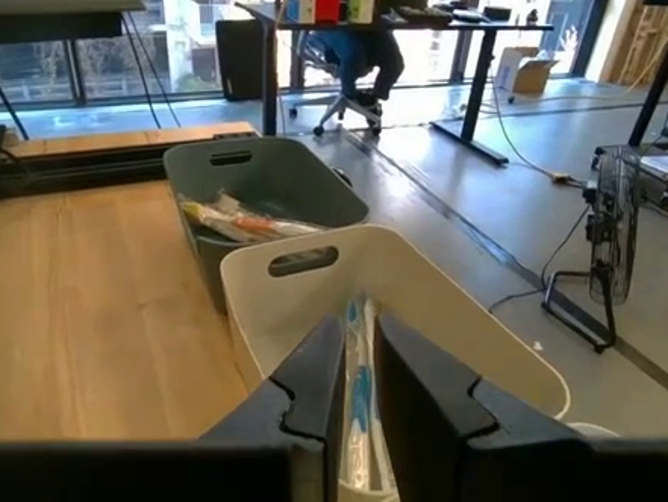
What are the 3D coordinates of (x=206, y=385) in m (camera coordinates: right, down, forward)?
(-0.087, 0.092, 0.331)

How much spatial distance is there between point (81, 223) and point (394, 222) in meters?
1.89

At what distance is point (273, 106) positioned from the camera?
2507 millimetres

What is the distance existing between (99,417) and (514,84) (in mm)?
4519

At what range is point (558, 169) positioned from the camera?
2.96 metres

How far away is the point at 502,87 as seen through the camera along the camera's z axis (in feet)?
14.33

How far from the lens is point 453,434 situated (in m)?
0.06

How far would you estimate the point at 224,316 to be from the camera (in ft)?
1.29

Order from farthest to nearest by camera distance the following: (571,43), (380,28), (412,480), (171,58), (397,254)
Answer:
1. (571,43)
2. (171,58)
3. (380,28)
4. (397,254)
5. (412,480)

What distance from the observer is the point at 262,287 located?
0.35 meters

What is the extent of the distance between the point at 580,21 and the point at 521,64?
1.01 meters

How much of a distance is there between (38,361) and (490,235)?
213.1cm

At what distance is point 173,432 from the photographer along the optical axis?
0.974 ft

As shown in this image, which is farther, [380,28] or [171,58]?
[171,58]

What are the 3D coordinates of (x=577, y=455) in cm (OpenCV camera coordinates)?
(1.8, 1.5, 3.7)

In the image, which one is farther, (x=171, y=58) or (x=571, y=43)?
(x=571, y=43)

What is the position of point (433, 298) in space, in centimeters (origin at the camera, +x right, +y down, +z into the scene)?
(6.9, 3.3, 34.3)

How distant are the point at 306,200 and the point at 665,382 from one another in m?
1.58

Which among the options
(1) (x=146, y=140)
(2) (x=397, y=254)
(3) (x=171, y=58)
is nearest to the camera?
(2) (x=397, y=254)

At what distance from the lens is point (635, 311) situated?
1.87 meters

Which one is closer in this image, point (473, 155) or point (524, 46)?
point (473, 155)

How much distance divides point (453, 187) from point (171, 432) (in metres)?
2.54

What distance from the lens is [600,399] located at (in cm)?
148.2
